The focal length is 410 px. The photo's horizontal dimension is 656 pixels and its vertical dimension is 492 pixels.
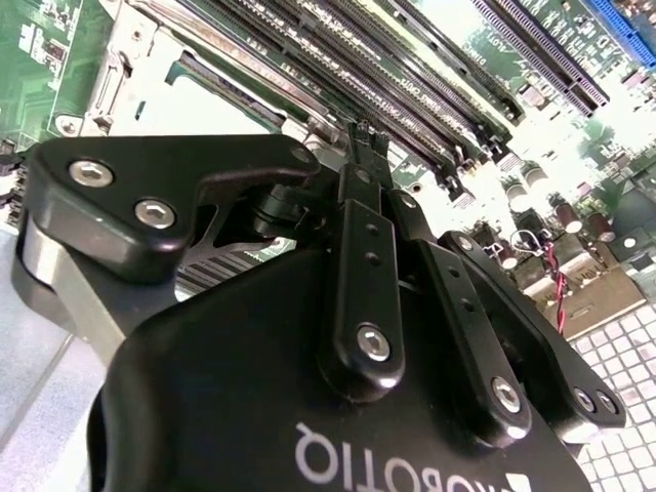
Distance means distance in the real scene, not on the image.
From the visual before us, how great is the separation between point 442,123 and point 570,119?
46 mm

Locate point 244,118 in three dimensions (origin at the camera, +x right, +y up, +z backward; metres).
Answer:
(-0.029, 0.045, -0.144)

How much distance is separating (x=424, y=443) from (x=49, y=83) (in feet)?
0.553

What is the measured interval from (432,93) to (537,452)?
111 millimetres

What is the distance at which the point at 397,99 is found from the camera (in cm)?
14.2

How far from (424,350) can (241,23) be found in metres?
0.112

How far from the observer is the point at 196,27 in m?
0.129

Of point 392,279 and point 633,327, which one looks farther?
point 633,327

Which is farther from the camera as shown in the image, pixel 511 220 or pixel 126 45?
pixel 511 220

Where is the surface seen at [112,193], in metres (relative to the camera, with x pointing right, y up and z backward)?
(-0.039, 0.009, -0.075)

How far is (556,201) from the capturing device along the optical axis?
167mm

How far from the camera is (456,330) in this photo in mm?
85

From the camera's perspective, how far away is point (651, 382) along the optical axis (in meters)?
0.140

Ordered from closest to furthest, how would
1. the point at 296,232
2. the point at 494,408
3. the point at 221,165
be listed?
1. the point at 494,408
2. the point at 221,165
3. the point at 296,232

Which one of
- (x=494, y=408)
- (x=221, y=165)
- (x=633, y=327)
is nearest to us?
(x=494, y=408)

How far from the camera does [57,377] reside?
16.0cm

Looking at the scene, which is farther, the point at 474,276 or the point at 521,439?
the point at 474,276

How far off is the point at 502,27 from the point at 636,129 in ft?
0.229

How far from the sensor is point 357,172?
0.417ft

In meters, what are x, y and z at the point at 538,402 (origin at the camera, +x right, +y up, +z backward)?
(0.050, -0.037, -0.095)

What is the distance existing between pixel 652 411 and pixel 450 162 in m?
0.109

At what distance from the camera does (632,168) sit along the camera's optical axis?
0.512 ft

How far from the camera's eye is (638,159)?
0.503 ft
